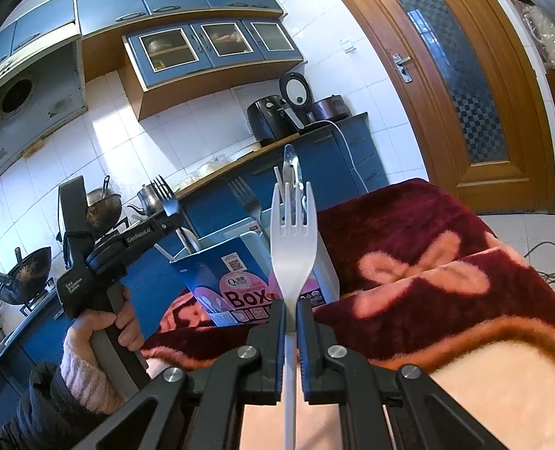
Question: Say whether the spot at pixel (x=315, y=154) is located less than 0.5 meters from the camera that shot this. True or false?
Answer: False.

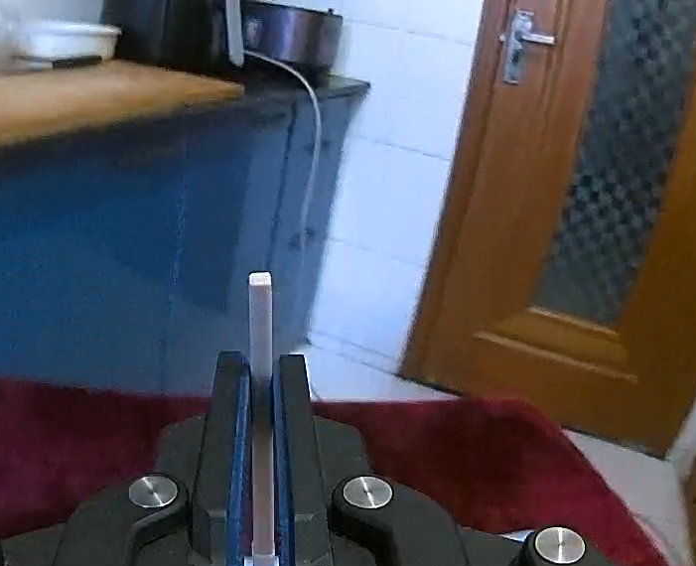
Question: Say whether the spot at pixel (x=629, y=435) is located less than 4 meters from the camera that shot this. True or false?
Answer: True.

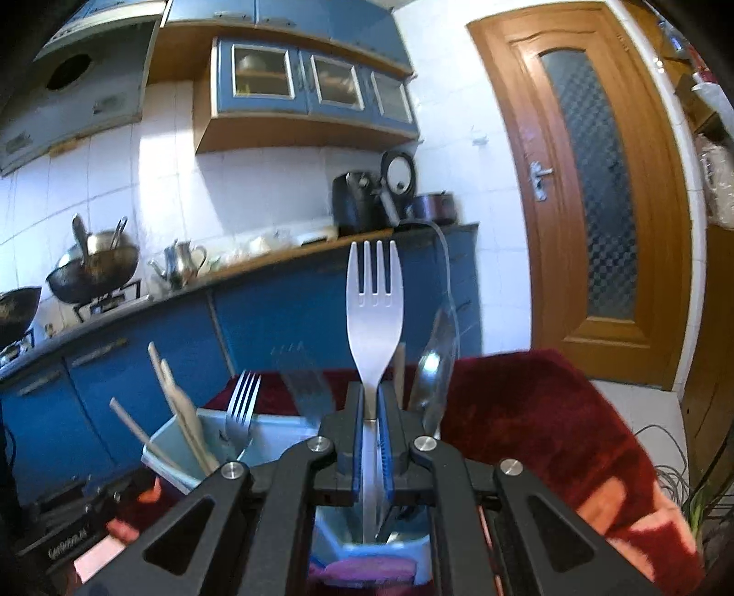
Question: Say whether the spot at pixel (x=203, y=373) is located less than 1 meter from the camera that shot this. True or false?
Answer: True.

